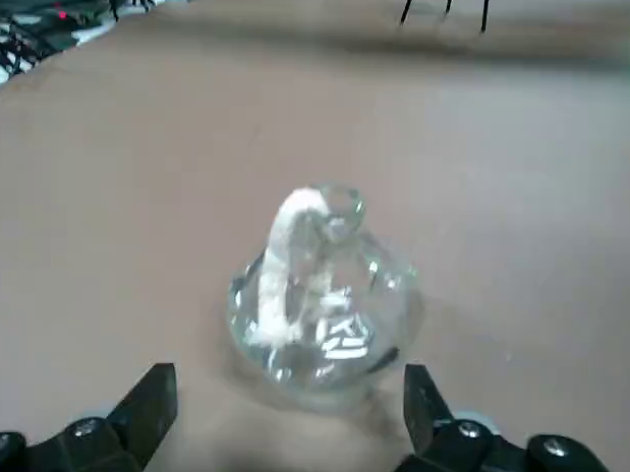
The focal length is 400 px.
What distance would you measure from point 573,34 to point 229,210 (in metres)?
0.58

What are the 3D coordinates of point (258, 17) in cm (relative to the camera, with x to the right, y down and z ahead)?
(-8.8, -33.5, 60.7)

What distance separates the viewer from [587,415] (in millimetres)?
169

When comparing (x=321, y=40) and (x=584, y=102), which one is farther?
(x=321, y=40)

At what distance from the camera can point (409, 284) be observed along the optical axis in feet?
0.73

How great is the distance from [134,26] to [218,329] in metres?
0.56

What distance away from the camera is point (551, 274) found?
22.9 centimetres

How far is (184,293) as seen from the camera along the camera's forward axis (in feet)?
0.71

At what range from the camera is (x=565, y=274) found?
0.23 metres

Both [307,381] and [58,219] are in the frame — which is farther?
[58,219]

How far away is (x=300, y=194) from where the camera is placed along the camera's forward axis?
129 millimetres

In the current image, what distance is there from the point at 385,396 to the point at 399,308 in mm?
46

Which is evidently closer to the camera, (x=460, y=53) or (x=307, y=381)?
(x=307, y=381)

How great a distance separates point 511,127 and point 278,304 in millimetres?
318

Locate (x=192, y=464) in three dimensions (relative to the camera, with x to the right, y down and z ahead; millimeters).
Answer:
(-49, 91, 154)

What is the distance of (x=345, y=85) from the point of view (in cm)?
42.2

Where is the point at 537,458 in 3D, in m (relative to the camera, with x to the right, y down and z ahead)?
(0.050, 0.050, 0.087)

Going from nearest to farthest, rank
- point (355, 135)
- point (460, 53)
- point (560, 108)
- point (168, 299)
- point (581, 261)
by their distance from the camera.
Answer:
point (168, 299)
point (581, 261)
point (355, 135)
point (560, 108)
point (460, 53)

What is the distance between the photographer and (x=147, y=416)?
0.379ft

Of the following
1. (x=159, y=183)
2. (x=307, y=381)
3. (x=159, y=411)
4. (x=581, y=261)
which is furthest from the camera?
(x=159, y=183)

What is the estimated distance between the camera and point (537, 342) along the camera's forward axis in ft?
0.64

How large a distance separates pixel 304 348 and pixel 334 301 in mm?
20

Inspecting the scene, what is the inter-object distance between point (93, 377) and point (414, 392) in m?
0.15
